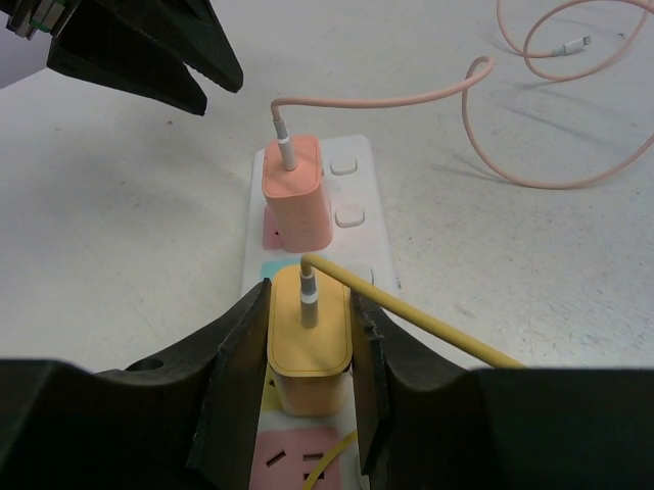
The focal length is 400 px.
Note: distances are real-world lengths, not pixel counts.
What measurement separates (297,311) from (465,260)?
0.407ft

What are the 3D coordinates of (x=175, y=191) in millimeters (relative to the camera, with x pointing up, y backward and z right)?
(44, -292, -111)

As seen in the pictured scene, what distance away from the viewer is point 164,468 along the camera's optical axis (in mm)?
61

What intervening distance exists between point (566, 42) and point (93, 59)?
0.37 metres

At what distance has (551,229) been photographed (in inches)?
8.98

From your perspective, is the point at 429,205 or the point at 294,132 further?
the point at 294,132

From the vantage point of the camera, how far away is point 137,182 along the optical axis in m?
0.30

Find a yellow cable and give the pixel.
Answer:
(429, 322)

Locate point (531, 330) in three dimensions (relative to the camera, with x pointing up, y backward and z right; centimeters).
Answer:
(-3.9, -19.4, 10.0)

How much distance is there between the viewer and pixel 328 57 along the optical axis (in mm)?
382

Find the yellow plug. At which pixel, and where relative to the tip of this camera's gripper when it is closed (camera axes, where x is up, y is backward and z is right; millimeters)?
[310,337], offset (-12, 19, 1)

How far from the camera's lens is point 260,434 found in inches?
6.82

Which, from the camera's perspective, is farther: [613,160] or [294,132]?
[294,132]

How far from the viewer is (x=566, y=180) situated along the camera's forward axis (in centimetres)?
24.9

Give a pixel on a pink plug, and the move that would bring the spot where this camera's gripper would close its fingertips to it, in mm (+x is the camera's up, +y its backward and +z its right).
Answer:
[296, 194], offset (43, -39, -8)

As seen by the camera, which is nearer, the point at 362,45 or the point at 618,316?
the point at 618,316

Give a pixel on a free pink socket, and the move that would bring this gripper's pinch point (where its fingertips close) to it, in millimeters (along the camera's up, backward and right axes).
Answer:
[296,459], offset (-72, -18, -7)

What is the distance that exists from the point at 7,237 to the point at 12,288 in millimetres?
54

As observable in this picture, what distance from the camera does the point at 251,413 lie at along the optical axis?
0.11 m

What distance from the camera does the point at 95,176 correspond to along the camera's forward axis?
31.7 cm

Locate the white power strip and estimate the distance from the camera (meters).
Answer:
(358,214), 0.233 meters

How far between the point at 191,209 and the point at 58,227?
0.10m
